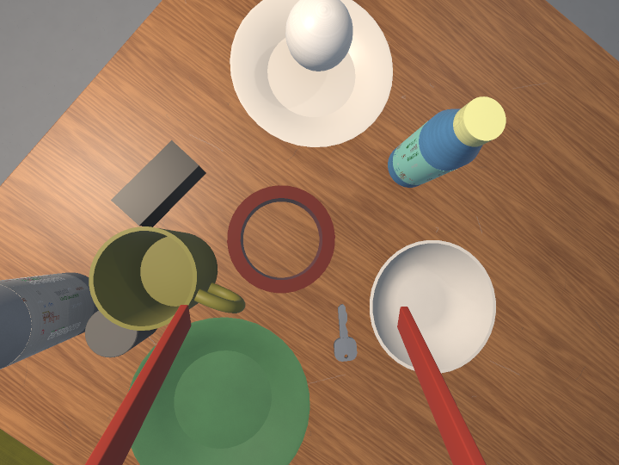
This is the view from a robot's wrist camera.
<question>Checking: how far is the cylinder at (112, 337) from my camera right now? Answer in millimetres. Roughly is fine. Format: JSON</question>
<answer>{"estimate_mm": 256}</answer>
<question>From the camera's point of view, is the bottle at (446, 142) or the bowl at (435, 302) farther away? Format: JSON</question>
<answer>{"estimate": "bowl"}</answer>
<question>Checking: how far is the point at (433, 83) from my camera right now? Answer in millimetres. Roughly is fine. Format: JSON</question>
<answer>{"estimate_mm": 349}</answer>
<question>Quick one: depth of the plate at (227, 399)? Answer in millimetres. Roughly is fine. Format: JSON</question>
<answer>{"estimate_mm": 309}</answer>
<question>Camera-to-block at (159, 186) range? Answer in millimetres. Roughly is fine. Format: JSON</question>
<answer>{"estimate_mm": 286}</answer>
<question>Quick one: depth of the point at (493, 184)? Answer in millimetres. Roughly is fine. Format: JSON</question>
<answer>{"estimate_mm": 350}</answer>
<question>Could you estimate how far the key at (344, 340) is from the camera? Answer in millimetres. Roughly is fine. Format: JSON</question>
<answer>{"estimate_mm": 323}</answer>
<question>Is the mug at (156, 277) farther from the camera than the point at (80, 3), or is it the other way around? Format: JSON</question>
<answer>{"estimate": "point at (80, 3)"}</answer>
